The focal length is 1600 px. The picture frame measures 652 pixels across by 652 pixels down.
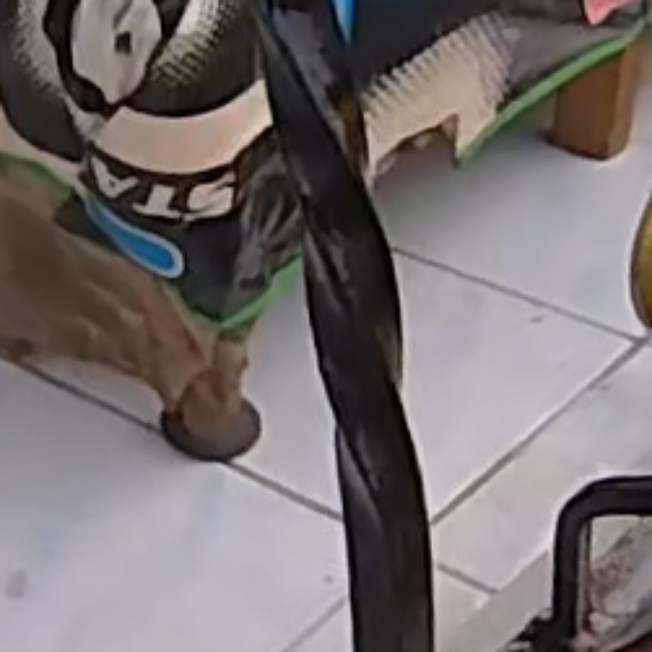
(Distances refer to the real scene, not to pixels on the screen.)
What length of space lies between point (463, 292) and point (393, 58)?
0.847 feet

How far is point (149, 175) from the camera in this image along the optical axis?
2.745 ft

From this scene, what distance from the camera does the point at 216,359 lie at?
93.0 cm

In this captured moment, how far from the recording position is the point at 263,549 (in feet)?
2.96

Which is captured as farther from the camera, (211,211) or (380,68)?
(380,68)

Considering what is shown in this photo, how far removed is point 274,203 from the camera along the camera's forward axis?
0.90 m

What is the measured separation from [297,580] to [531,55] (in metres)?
0.45

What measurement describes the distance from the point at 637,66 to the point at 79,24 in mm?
648

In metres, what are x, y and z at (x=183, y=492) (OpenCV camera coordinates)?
(-0.085, 0.099, 0.951)

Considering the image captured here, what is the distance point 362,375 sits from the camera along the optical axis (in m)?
0.24

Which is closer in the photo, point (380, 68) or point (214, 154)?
point (214, 154)

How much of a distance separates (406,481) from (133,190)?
24.44 inches

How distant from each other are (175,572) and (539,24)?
480 mm

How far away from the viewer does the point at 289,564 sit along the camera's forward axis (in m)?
0.89

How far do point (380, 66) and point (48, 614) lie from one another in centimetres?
36.4

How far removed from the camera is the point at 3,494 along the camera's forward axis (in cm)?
96.2

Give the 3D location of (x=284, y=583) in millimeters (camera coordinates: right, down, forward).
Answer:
(-23, 140, 877)

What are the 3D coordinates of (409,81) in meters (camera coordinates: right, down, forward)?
(0.051, -0.150, 0.984)

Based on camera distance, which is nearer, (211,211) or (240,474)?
(211,211)

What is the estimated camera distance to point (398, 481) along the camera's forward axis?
0.24m

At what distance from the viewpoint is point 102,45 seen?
2.633 feet
